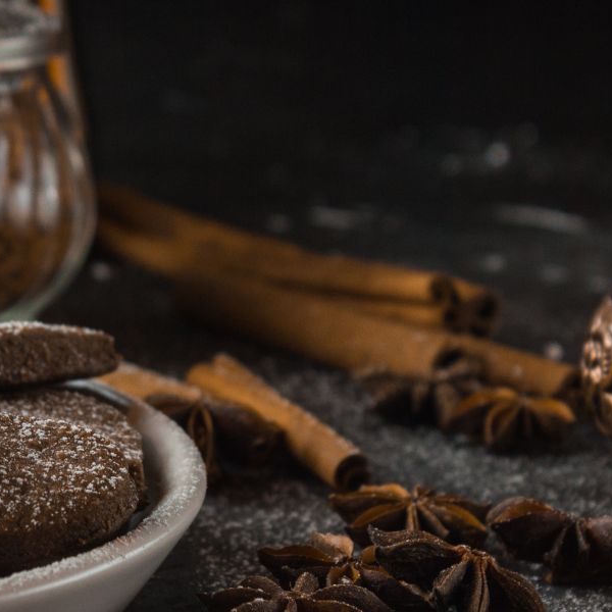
Quick check: how far is the star anise pod at x=573, y=544 from pixel x=83, y=473 in centimetres? 9.4
What's the distance to pixel x=79, y=457 from the camera position in centimetres? 35.6
Say whether the cinnamon stick at x=359, y=336 is located less than 30 cm from the camera that shot this. Yes or no? no
How much distance separates the camera from the star anise pod at x=573, y=544 in centimetres? 39.3
closer to camera: pixel x=83, y=473 or pixel x=10, y=182? pixel x=83, y=473
Taking 110 cm as the threshold, is pixel x=195, y=295 beyond it from the camera? Yes or no? no
